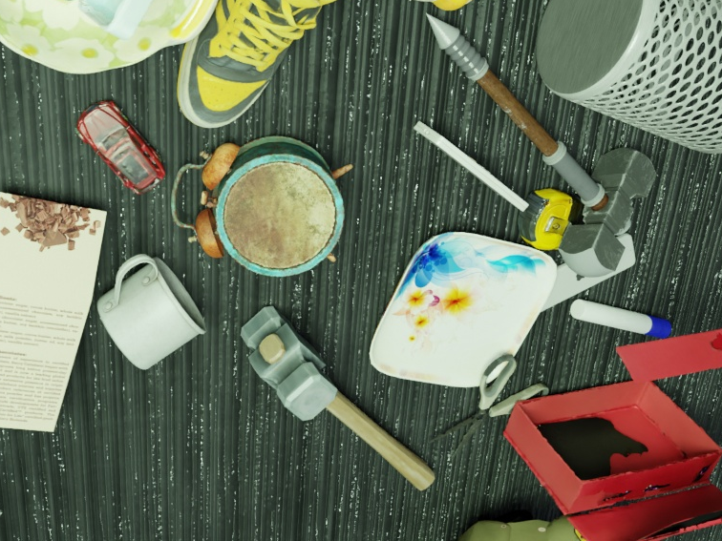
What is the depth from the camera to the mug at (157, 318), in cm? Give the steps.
Edges: (122, 263), (177, 349)
True size parallel to the image plane ≈ 9.3 cm
Size in the image = √((177 − 122)² + (349 − 263)²) = 102 px
Focal length ≈ 880 px
Depth = focal length × true size / size in the image = 880 × 9.3 / 102 = 80.2 cm
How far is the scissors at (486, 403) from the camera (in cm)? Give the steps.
Edges: (449, 449), (547, 386)
True size parallel to the image plane ≈ 13.7 cm
Size in the image = √((547 − 449)² + (449 − 386)²) = 117 px
Depth = focal length × true size / size in the image = 880 × 13.7 / 117 = 103.0 cm
